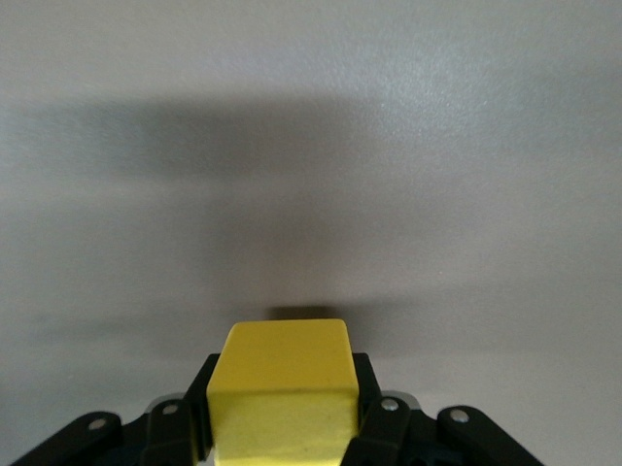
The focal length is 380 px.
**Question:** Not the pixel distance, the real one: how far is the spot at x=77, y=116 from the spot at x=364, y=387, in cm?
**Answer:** approximately 15.6cm

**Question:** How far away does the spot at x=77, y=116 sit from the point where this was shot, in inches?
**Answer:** approximately 6.1in

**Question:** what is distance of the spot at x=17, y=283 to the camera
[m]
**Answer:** approximately 0.175m

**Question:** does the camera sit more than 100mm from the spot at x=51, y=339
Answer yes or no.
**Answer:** yes

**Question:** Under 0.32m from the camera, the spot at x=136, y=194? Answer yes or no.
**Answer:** yes

